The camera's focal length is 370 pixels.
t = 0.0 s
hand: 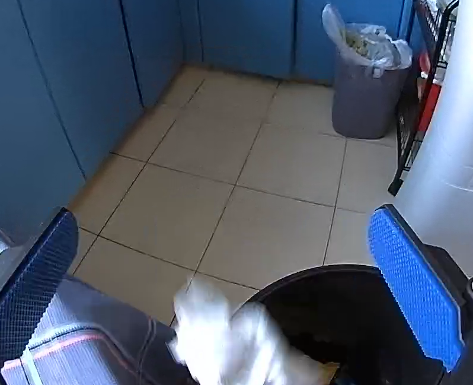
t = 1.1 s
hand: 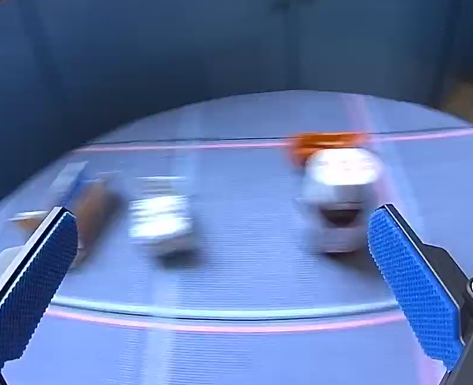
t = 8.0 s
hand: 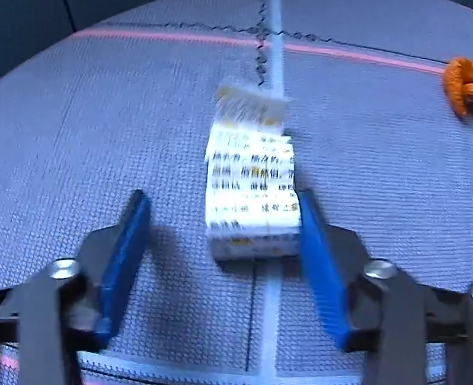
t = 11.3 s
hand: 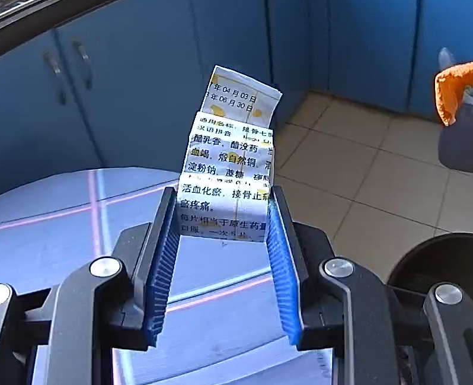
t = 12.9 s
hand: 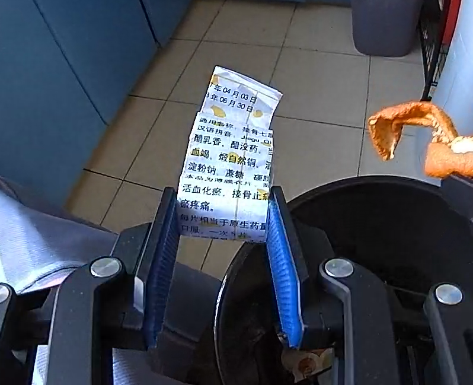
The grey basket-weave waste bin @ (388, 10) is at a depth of 89.2cm.
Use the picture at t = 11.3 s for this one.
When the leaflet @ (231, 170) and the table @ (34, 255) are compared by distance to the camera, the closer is the leaflet.
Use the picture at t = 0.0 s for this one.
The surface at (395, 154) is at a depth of 114.3cm.
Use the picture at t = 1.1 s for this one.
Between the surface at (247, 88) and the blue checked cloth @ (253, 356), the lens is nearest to the blue checked cloth @ (253, 356).
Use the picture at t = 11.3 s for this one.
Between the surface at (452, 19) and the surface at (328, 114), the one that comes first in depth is the surface at (452, 19).
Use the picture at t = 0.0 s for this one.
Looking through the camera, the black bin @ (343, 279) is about 32.4cm away.
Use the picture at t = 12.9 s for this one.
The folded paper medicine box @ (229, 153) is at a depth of 12.4cm.
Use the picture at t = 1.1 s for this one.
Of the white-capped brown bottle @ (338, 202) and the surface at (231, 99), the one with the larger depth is the surface at (231, 99).
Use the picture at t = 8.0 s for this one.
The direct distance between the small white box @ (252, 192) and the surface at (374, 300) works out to 5.4cm.
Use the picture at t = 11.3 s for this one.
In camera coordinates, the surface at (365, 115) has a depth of 149.9cm.
